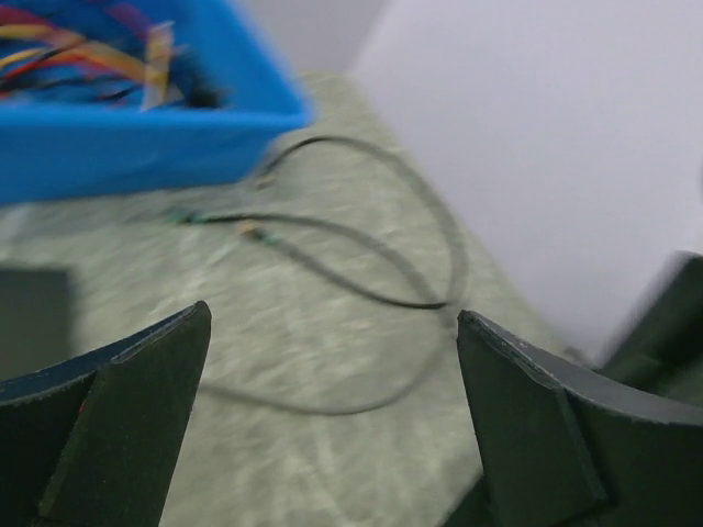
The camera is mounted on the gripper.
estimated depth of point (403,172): 78.4 cm
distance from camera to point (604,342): 69.2 cm
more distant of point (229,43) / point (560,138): Point (560,138)
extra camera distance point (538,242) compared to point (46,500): 65.5 cm
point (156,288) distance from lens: 40.1 cm
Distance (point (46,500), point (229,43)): 57.2 cm
